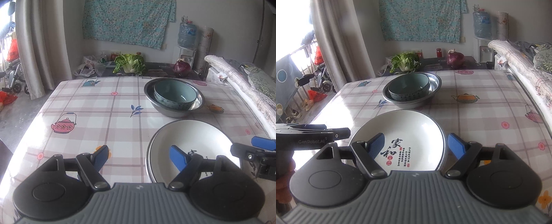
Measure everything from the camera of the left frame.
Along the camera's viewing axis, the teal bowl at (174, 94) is 36 centimeters out.
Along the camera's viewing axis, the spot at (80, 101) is 37 centimeters out.
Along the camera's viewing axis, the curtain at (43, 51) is 98 centimeters out.
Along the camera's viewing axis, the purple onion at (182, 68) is 59 centimeters out.
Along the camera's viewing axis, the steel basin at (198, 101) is 32 centimeters out.
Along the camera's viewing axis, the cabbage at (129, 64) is 59 centimeters out.
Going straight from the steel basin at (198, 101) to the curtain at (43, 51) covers 155 centimeters.
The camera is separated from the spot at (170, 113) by 30 centimeters.
